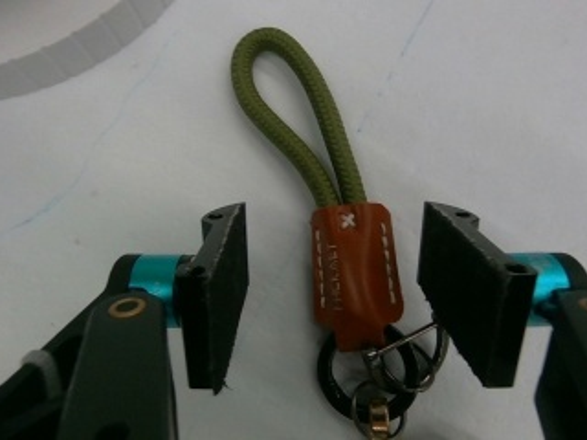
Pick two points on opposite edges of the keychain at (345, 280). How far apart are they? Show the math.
Real size ≈ 11.9 cm
Edges: (236, 45), (405, 409)
Size in the image = sqrt((405 - 236)^2 + (409 - 45)^2) = 401 px
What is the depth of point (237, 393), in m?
0.112
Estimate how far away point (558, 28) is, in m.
0.136
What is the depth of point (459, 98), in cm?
13.1
